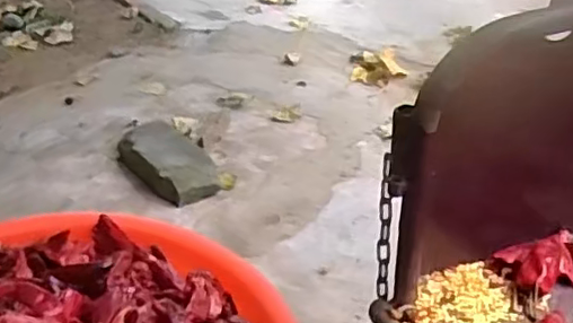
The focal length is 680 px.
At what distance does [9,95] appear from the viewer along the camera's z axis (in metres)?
1.59

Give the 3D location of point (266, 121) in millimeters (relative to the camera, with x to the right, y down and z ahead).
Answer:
(-45, -91, 1533)

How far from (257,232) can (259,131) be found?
331 mm

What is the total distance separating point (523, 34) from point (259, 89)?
122.1 centimetres

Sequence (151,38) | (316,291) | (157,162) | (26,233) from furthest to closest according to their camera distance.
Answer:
(151,38)
(157,162)
(316,291)
(26,233)

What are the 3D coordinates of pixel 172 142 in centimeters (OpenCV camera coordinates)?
(-22.4, -3.6, 132.8)

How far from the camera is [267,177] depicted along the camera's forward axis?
1347 mm

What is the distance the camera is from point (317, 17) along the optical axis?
203.4 centimetres

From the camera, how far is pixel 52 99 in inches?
60.89

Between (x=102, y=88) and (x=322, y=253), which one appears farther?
(x=102, y=88)

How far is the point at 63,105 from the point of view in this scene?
1.53 meters

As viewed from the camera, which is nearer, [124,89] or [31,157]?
[31,157]

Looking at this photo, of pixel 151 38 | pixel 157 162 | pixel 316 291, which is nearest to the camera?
pixel 316 291

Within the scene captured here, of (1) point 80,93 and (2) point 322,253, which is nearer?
(2) point 322,253

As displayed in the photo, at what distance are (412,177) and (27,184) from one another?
1001 mm

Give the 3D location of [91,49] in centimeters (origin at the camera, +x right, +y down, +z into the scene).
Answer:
(-50.9, -29.4, 177.3)

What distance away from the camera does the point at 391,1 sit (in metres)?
2.23

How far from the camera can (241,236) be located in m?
1.22

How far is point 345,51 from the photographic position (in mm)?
1852

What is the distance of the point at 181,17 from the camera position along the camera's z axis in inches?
75.61

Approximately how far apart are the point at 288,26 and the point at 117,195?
883 millimetres

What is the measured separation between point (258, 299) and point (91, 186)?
1.925ft

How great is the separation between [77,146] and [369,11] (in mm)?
1110
